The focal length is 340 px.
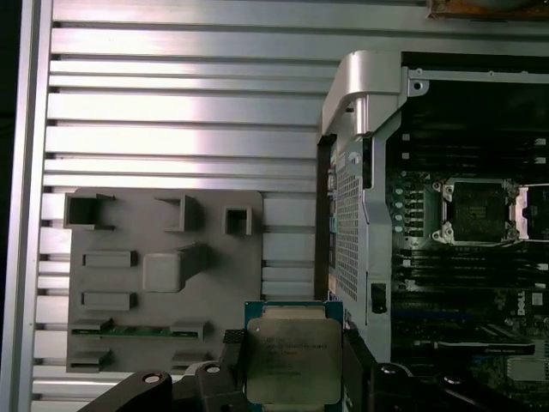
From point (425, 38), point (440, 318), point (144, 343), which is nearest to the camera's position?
point (440, 318)

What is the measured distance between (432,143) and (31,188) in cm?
46.5

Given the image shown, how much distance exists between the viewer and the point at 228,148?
399mm

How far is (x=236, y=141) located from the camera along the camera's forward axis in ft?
1.311

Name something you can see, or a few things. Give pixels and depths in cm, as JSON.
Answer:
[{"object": "cpu", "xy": [292, 360], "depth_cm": 15.0}, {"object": "black motherboard socket", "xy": [476, 210], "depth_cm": 37.4}, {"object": "grey fixture block", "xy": [163, 275], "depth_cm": 24.8}]

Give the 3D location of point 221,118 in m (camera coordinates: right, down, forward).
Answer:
(-0.060, -0.108, 0.401)

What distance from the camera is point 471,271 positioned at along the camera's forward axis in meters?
0.373

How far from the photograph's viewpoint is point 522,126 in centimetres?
35.9

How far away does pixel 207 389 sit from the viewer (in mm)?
97

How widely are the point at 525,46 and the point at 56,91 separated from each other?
56.9 cm

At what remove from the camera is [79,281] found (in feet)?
1.259

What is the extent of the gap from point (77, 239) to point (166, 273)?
0.665 feet

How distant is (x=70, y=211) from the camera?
0.353m

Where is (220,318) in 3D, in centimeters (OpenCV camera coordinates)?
(-6.0, 12.2, 38.4)

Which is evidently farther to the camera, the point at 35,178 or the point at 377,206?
the point at 35,178

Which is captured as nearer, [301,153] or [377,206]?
[377,206]

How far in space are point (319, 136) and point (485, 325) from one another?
0.844 ft

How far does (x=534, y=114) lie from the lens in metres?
0.311
